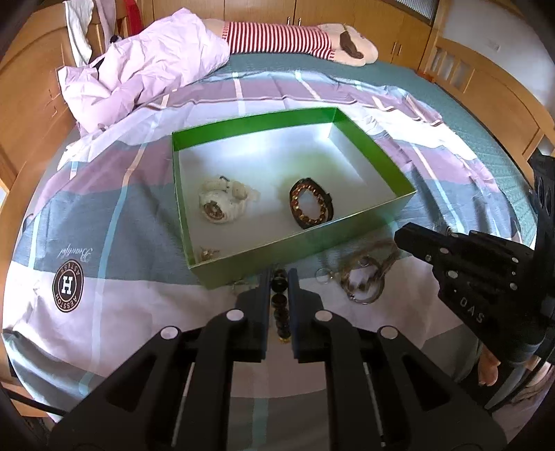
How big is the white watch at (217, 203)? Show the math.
True size ≈ 6.5 cm
Opposite edges: (205, 217), (239, 181)
Apparent size = √((239 − 205)² + (217 − 181)²) = 50 px
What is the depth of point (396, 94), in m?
0.567
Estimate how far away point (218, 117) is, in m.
0.399
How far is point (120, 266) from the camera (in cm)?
21.5
